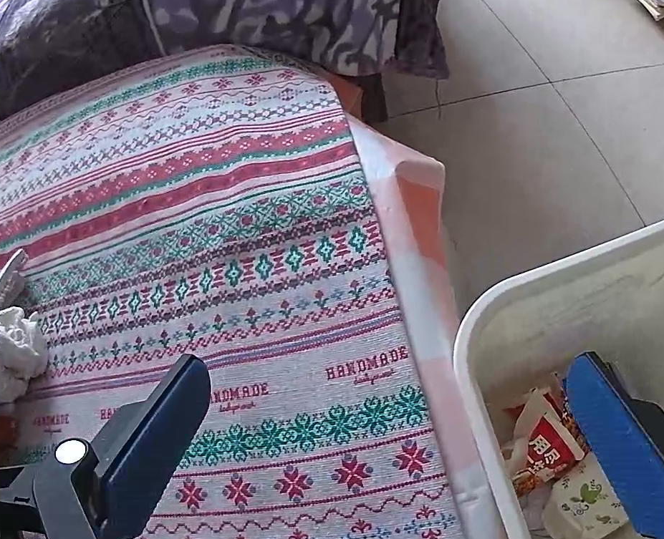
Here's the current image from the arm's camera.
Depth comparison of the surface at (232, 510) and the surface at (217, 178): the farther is the surface at (217, 178).
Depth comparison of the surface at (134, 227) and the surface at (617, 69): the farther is the surface at (617, 69).
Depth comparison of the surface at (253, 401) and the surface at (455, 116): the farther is the surface at (455, 116).
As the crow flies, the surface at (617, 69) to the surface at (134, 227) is 75 cm.
